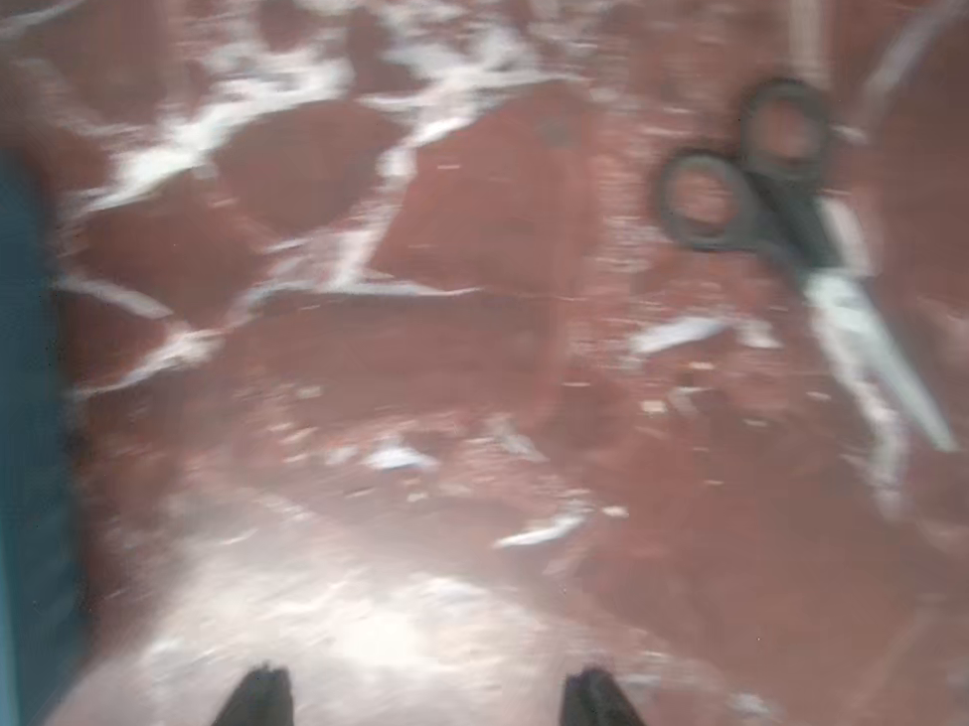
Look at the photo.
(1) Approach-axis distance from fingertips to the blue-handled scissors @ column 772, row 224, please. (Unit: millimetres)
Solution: 162
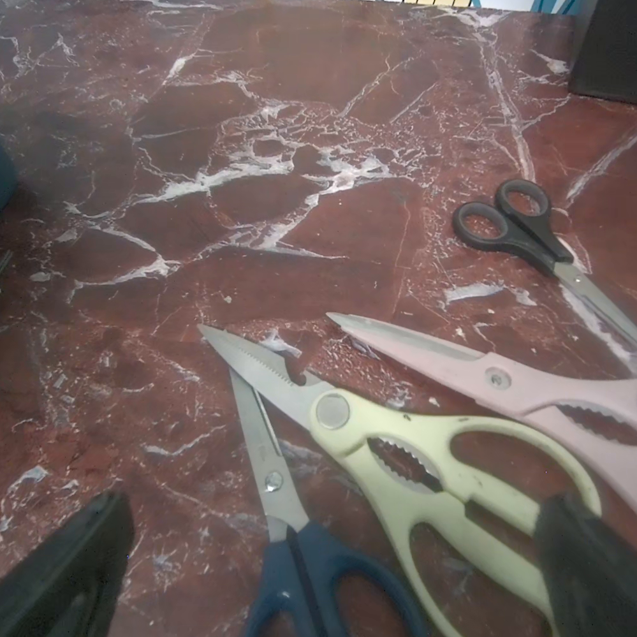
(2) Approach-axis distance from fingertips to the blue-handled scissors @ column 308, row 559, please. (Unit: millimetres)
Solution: 39
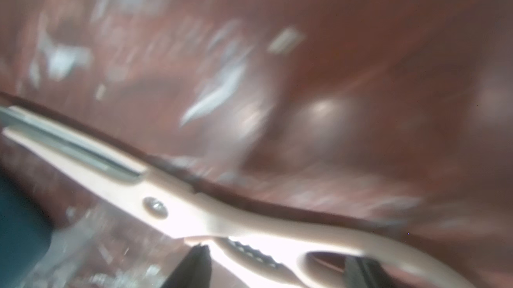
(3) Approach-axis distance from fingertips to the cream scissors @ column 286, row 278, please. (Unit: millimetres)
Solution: 8
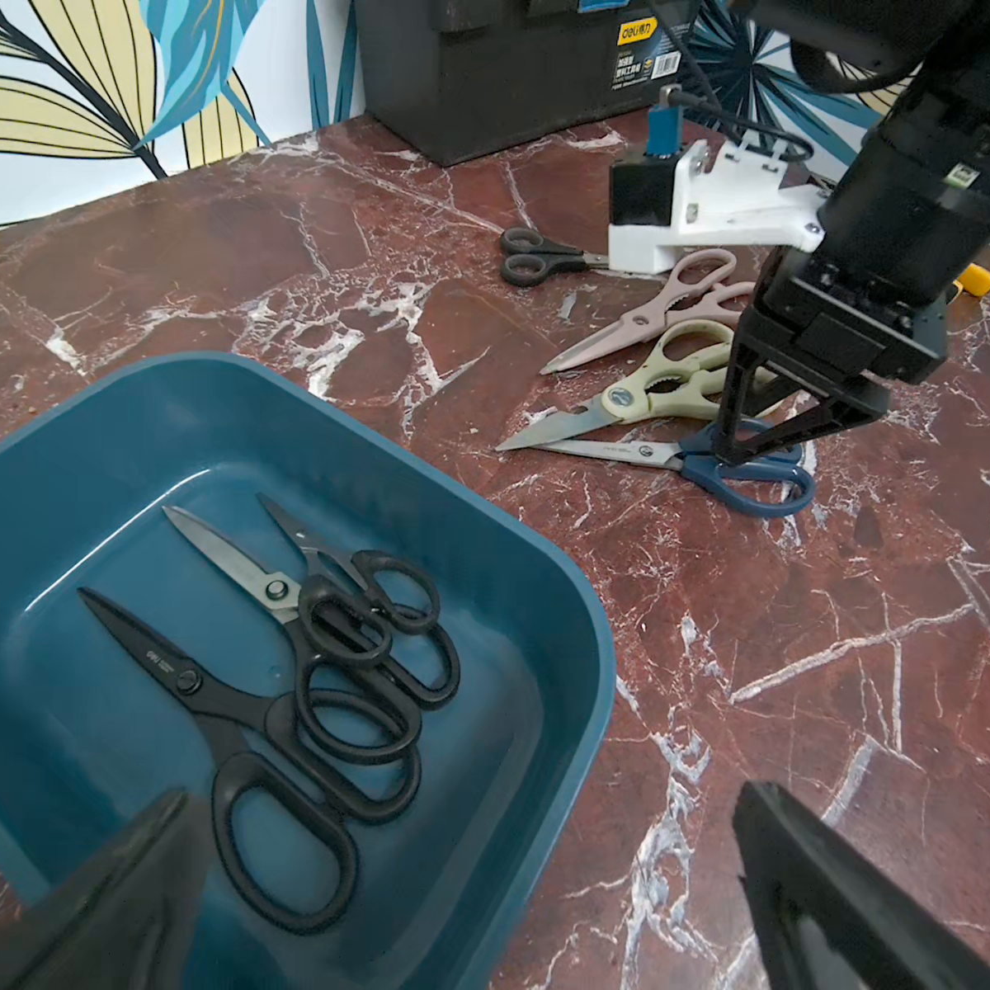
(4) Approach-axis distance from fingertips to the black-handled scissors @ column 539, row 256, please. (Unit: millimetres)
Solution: 396
